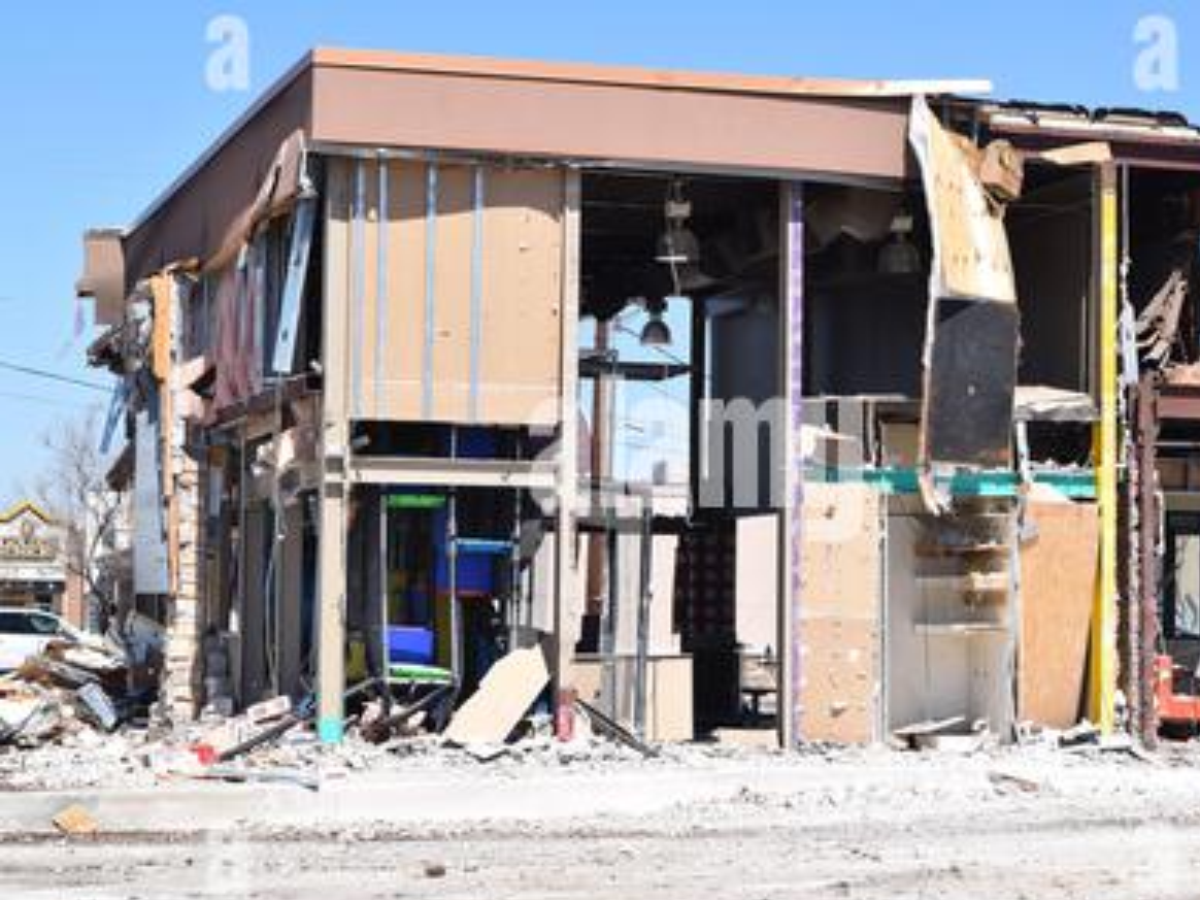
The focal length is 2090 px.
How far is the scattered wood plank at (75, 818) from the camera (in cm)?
1503.9
